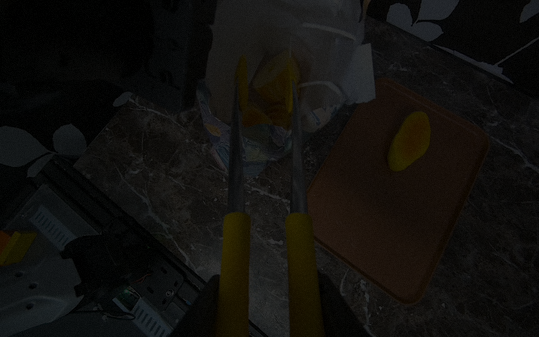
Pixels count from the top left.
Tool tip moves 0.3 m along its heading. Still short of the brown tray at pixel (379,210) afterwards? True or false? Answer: false
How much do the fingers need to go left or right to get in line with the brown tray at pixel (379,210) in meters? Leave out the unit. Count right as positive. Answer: 0.225
